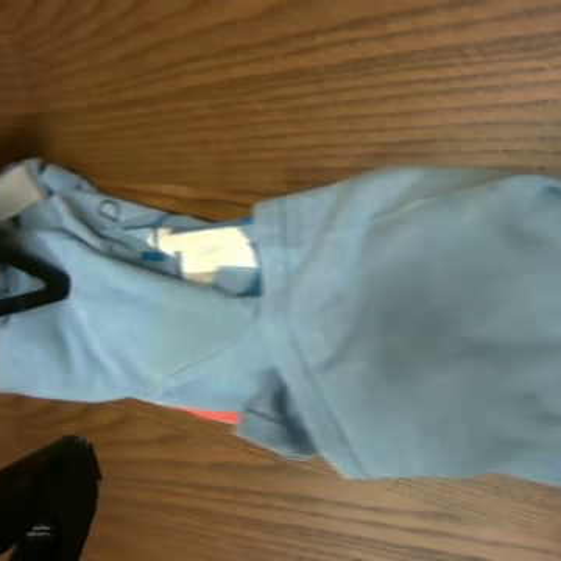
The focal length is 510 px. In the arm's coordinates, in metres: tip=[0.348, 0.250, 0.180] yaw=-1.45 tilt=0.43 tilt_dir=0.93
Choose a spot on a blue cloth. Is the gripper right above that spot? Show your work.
Blue cloth: at (472, 329)
Going straight down, the gripper lands at: (440, 304)
Offset right in the image ≈ 0.017 m
Offset up in the image ≈ -0.012 m
Image right, in the arm's axes = (cos(yaw), sin(yaw)) = (cos(-1.45), sin(-1.45)) = (0.121, -0.993)
Image up, in the arm's axes = (-sin(yaw), cos(yaw)) = (0.993, 0.121)
Move = offset right × image right + offset up × image up = 0.017 × (0.121, -0.993) + (-0.012) × (0.993, 0.121) = (-0.010, -0.018) m
Goal = tip + move = (0.348, 0.250) + (-0.010, -0.018) = (0.338, 0.232) m
Distance to move = √((-0.010)² + (-0.018)²) = 0.021 m
Lined up (within 0.02 m)? 0.021 ≥ 0.02, so no
